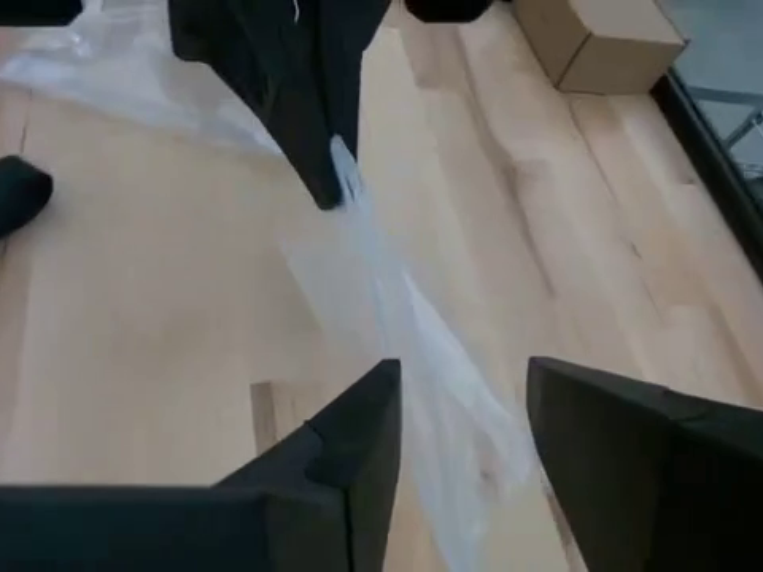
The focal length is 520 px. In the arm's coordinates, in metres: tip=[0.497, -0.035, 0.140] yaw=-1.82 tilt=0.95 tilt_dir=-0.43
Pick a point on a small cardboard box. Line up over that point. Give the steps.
Small cardboard box: at (609, 45)
Spot straight below the gripper: (359, 499)
Offset right in the image ~ 0.165 m
Offset up in the image ~ 0.327 m
Image right, in the arm's axes = (cos(yaw), sin(yaw)) = (cos(-1.82), sin(-1.82)) = (-0.247, -0.969)
Image up, in the arm's axes = (-sin(yaw), cos(yaw)) = (0.969, -0.247)
Move = offset right * image right + offset up * image up = 0.165 * (-0.247, -0.969) + 0.327 * (0.969, -0.247) = (0.276, -0.241) m
New position = tip + move = (0.497, -0.035) + (0.276, -0.241) = (0.773, -0.276) m
Distance to move = sqrt(0.276**2 + (-0.241)**2) = 0.366 m
Already lined up (within 0.02 m)? 0.366 >= 0.02, so no
